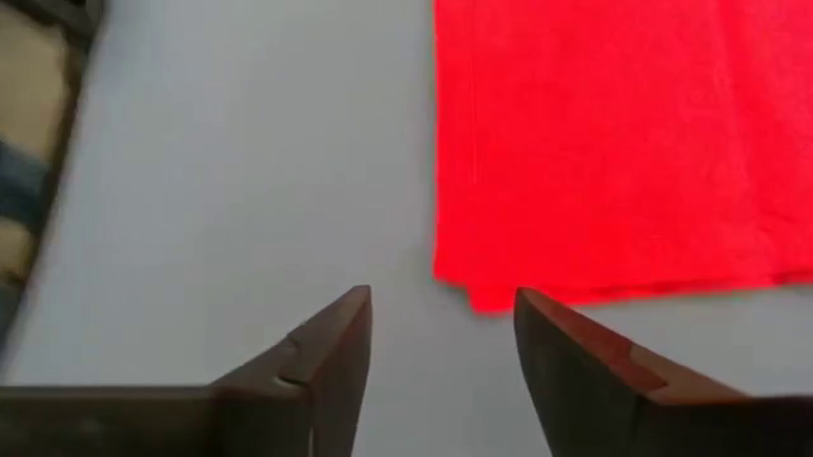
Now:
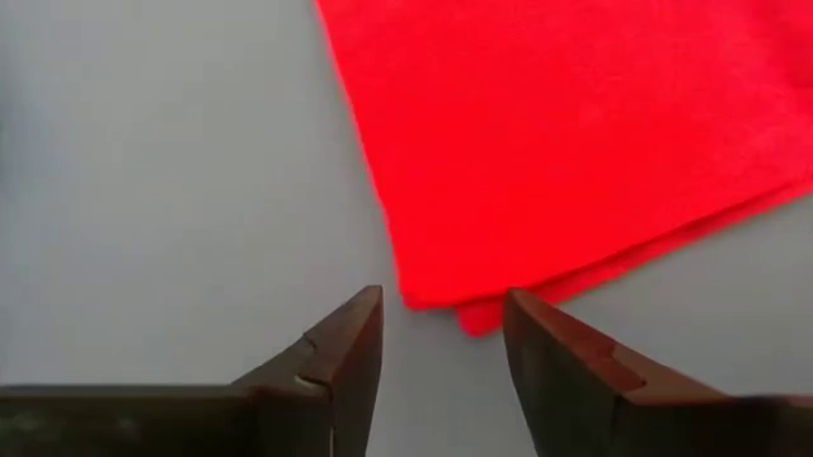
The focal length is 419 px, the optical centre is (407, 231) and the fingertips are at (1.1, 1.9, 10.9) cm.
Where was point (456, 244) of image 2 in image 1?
[491, 245]
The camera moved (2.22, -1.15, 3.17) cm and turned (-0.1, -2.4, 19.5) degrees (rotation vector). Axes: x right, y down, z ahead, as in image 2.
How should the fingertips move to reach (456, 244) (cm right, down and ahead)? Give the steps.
Match in image 1: (491, 245)
Lens distortion: small
Without the rotation = (491, 245) rotated by (0.1, 2.4, -19.5) degrees = (509, 212)
Parallax in x = 509 − 456 = 53 px
Pixels from centre = 509 − 407 = 102 px
Depth = (focal length × move right − pixels from centre × move ahead) / parallax = (419 × 2.22 − 102 × 3.17) / 53 = (930.18 − 323.34) / 53 = 606.84 / 53 = 11.4 cm
Right of the camera = (x − centre x) × depth / focal length = (456 − 407) × 11.4 / 419 = 1.3 cm
Down from the camera = (y − centre y) × depth / focal length = (244 − 231) × 11.4 / 419 = 0.4 cm
Offset = (right, down, depth) − fingertips = (1.3, 0.4, 11.4) − (1.1, 1.9, 10.9) = (0.2, -1.5, 0.5) cm
If I closed now, would that point be between the fingertips? maybe
